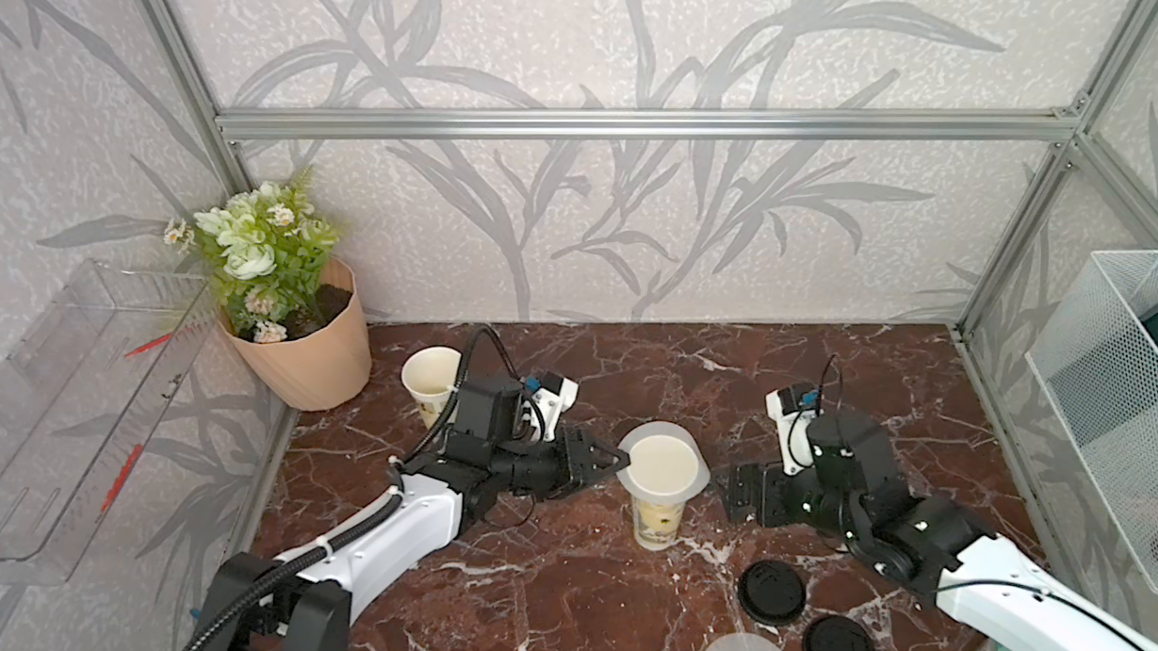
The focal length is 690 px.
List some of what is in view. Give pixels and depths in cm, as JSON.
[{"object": "potted white flower plant", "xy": [290, 305], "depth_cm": 103.8}]
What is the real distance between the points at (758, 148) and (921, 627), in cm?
69.6
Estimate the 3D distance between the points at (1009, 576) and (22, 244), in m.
0.931
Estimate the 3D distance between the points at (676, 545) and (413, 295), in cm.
63.5
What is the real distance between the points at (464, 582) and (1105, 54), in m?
1.084
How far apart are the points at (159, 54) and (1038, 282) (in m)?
1.280
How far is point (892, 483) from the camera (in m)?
0.606
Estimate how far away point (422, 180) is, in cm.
105.0
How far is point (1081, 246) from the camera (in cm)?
99.8
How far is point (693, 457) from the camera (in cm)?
85.4
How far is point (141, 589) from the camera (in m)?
0.848
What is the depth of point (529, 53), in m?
0.908
